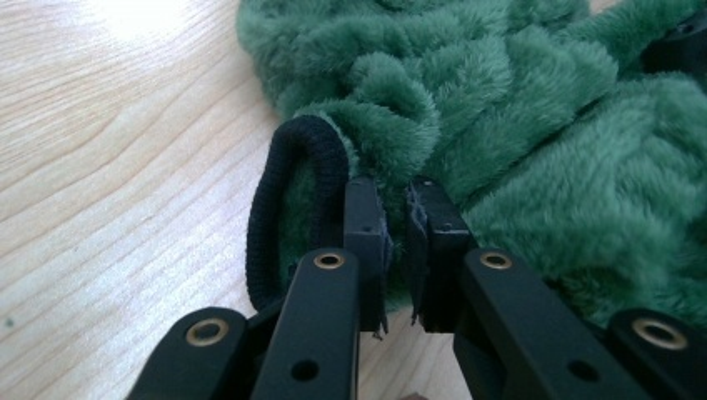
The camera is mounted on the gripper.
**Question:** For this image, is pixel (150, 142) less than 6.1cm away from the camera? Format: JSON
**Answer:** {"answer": false}

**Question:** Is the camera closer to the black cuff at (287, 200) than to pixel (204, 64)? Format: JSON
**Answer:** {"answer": true}

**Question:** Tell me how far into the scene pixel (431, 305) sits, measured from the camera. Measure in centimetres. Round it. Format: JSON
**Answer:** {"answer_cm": 8}

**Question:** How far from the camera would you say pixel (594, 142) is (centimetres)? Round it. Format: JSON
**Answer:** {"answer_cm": 9}

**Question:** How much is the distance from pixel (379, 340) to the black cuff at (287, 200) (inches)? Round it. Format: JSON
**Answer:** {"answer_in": 2}

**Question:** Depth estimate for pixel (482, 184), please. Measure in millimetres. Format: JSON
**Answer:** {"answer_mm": 99}

